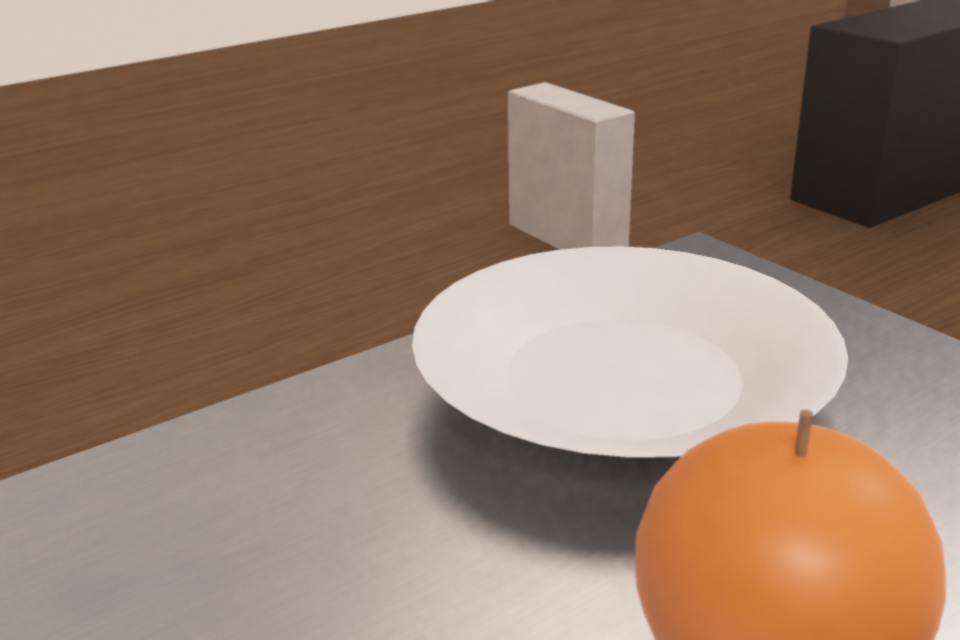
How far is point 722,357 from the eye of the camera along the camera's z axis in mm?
366

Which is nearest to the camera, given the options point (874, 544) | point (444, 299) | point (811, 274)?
point (874, 544)

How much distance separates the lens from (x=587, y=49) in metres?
4.492

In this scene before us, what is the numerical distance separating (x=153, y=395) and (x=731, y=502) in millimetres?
2028

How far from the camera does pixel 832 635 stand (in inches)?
7.94

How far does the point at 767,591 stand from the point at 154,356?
218.0 centimetres

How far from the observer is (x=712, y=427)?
1.064ft

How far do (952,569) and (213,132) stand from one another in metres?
3.557

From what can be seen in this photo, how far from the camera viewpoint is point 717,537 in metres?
0.211

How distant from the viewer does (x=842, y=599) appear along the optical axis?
7.93 inches

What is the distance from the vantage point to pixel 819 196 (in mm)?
2853

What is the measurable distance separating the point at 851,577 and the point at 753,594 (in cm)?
1.9

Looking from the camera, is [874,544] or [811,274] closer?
[874,544]

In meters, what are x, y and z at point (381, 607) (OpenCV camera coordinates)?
(-0.025, 0.072, 0.268)

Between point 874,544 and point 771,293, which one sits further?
point 771,293

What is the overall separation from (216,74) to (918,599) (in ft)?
14.293

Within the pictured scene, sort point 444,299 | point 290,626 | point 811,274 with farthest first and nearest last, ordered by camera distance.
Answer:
point 811,274 > point 444,299 > point 290,626

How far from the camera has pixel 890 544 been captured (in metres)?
0.206

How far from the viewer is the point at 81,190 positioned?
10.320ft

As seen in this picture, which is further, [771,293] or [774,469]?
[771,293]

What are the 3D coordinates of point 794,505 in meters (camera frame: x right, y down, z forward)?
(0.062, 0.036, 0.208)

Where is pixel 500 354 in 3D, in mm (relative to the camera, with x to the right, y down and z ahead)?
(7, 12, 368)
